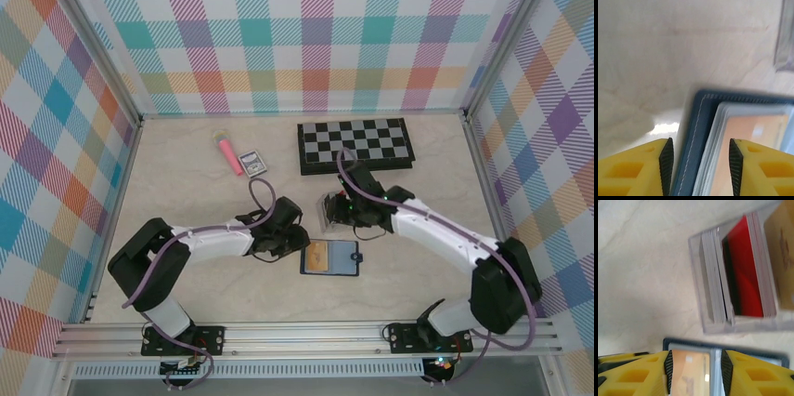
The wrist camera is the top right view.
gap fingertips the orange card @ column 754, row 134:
5 cm.
